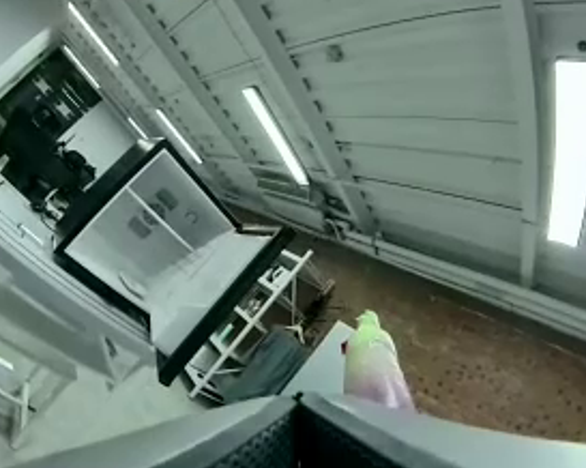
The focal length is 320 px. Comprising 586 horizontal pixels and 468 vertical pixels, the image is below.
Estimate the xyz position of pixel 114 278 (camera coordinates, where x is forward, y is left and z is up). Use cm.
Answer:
(101.3, 60.1, -14.8)

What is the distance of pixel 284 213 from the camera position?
4.944 metres

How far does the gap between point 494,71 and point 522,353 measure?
2.328m

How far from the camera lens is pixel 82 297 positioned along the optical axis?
806mm

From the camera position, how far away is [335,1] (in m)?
1.962

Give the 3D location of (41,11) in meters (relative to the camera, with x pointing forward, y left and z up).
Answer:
(3.859, 4.030, 3.596)

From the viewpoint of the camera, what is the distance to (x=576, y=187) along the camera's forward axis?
1.392 meters

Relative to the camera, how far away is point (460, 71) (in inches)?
70.86

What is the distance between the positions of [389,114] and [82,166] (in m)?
3.669

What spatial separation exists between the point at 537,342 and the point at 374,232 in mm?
2215

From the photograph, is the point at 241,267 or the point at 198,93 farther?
the point at 198,93

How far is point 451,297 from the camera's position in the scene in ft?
10.272

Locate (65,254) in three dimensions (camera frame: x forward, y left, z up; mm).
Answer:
(821, 651, -57)

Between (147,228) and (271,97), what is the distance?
271.6 centimetres

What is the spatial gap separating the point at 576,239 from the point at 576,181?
1.512 ft

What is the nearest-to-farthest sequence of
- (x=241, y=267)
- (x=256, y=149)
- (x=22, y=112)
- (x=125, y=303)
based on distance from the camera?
(x=241, y=267)
(x=125, y=303)
(x=22, y=112)
(x=256, y=149)

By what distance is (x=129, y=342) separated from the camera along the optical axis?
2.985 ft

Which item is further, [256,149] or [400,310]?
[256,149]

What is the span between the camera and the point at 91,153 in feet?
15.551

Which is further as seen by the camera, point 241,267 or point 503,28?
point 503,28

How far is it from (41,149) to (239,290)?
2.524 metres

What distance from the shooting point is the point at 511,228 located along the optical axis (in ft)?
8.086

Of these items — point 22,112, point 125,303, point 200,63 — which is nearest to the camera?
point 125,303
